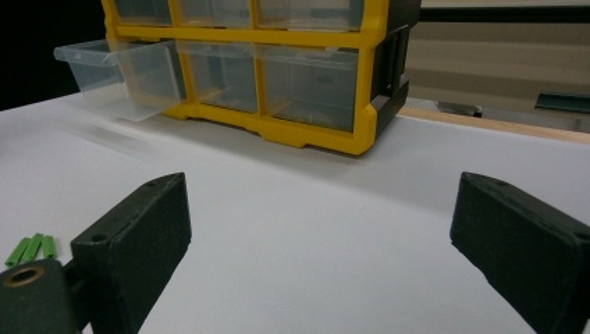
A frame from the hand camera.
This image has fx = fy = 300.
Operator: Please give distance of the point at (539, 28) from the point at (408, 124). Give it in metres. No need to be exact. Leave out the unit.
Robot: 1.07
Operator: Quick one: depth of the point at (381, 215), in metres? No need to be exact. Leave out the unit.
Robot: 0.23
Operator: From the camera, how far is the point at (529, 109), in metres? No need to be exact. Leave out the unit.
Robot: 1.17
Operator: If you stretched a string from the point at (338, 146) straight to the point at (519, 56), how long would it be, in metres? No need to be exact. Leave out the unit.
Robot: 1.19
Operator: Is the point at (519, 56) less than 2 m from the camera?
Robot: Yes.
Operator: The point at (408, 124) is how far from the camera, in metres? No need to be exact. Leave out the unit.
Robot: 0.38
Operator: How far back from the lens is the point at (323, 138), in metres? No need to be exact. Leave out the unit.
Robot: 0.31
